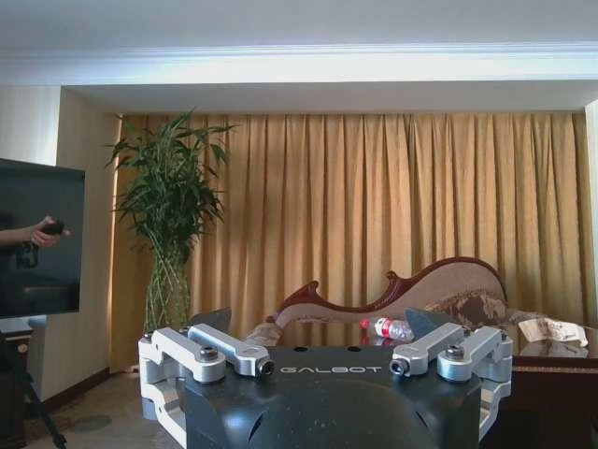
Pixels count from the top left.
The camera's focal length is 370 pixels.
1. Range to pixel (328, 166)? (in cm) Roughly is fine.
329 centimeters
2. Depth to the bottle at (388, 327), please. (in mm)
1206 millimeters
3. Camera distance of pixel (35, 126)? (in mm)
2583 millimeters
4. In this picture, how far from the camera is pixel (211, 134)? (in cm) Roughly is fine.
329 centimeters
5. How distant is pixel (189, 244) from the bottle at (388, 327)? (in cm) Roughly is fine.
182 centimeters
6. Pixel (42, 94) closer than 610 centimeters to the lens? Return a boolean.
True
